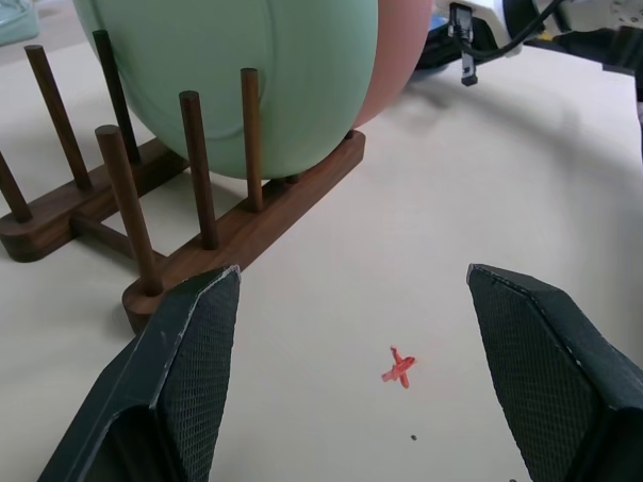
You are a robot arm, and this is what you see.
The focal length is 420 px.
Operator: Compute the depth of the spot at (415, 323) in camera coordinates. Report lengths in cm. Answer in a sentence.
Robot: In camera coordinates, the spot at (415, 323) has a depth of 20.5 centimeters.
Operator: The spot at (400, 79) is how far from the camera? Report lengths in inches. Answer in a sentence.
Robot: The spot at (400, 79) has a depth from the camera of 10.1 inches.
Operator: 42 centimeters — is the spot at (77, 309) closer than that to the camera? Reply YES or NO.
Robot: YES
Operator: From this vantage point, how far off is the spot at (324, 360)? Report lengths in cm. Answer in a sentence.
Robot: In this image, the depth of the spot at (324, 360) is roughly 18.7 centimeters.
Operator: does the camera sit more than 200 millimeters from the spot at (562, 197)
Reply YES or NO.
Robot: YES
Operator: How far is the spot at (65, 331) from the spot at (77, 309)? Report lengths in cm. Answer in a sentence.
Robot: Between the spot at (65, 331) and the spot at (77, 309), the distance is 1.3 centimeters.
